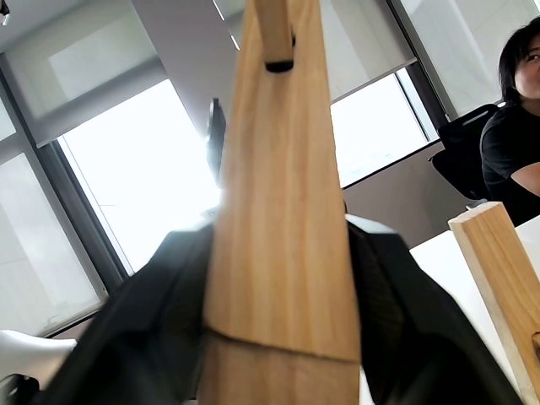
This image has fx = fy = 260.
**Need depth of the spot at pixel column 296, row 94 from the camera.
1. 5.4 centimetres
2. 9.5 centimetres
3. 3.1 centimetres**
2.

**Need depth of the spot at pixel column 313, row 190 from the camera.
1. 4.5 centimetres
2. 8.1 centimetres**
2.

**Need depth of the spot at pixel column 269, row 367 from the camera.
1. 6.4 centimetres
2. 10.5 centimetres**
1.

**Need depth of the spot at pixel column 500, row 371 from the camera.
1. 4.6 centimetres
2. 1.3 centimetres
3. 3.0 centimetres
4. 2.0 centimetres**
1.

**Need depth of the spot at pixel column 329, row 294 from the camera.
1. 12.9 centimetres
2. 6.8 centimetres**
2.

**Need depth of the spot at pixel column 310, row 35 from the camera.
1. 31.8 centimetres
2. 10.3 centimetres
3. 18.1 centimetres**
2.

